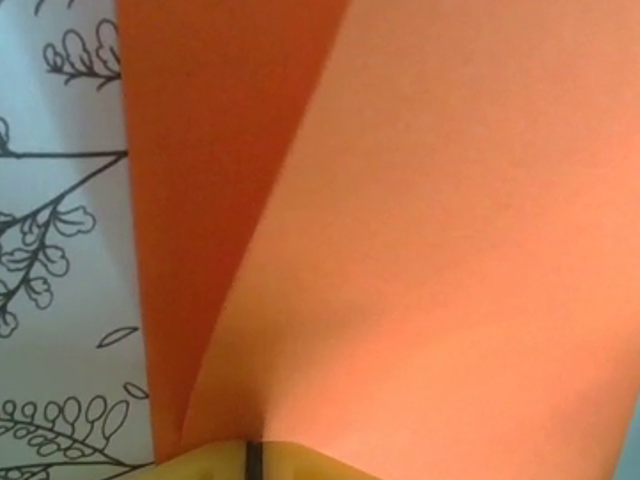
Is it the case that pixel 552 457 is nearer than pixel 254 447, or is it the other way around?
pixel 254 447

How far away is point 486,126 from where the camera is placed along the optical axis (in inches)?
3.71

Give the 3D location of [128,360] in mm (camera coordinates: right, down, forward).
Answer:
(-22, 14, 79)

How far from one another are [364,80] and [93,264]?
38 millimetres

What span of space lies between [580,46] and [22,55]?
7.2 cm

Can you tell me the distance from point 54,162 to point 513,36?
0.192 ft

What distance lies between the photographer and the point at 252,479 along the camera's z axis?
79 mm

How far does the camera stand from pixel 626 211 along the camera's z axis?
0.121 m

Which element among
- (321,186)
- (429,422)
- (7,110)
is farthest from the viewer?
(429,422)

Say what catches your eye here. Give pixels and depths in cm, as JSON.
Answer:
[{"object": "paper", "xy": [465, 151], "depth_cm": 9.4}]

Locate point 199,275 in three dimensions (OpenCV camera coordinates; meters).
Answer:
(-0.014, 0.004, 0.081)

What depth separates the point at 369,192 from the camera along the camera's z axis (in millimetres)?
89

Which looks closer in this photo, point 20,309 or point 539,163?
point 20,309

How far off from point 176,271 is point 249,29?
0.093 feet

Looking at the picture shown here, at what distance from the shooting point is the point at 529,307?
0.117 meters

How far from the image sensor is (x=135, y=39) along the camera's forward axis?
0.068 m

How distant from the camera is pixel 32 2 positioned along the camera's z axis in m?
0.062

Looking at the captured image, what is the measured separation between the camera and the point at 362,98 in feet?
0.272
